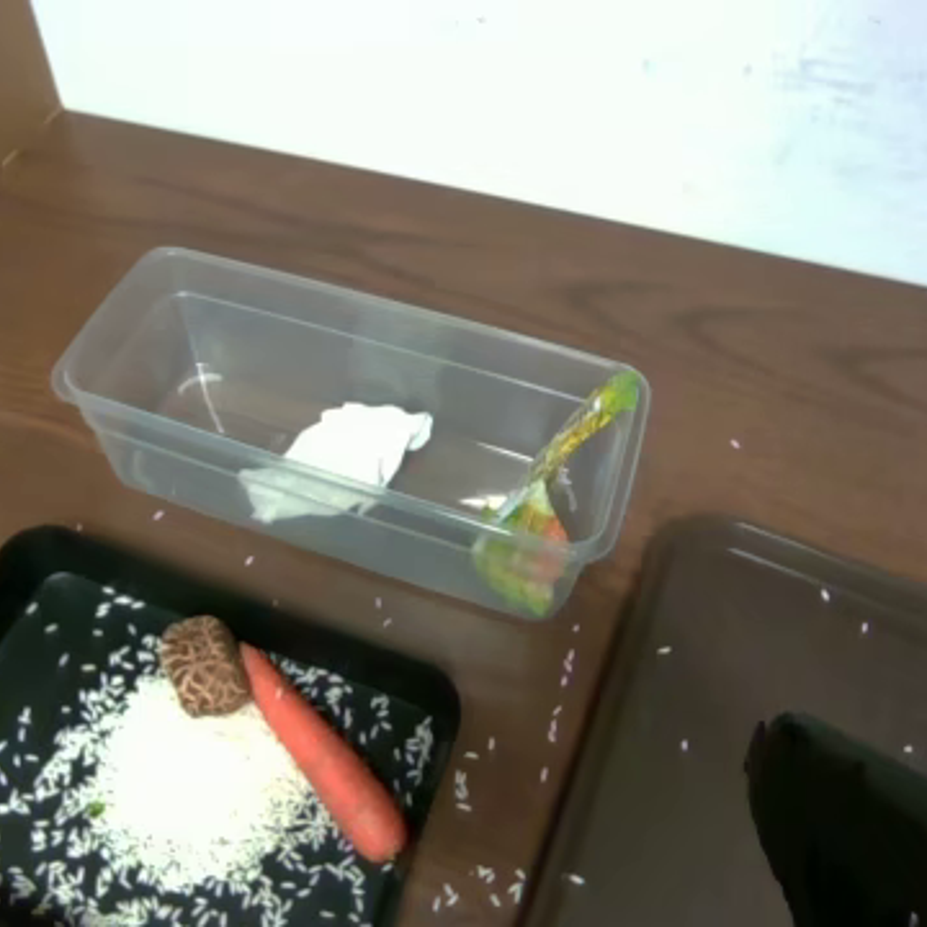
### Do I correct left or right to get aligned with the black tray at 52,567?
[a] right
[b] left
[b] left

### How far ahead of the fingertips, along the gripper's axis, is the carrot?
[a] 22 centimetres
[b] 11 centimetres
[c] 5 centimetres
[a] 22 centimetres

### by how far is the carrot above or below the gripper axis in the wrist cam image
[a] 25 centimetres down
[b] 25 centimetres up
[a] 25 centimetres down

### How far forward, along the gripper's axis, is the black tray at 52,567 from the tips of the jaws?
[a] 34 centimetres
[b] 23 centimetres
[a] 34 centimetres

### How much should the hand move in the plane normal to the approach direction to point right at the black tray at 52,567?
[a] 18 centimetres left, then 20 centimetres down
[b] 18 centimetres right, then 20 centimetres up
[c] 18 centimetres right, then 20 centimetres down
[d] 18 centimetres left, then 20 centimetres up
[a] 18 centimetres left, then 20 centimetres down

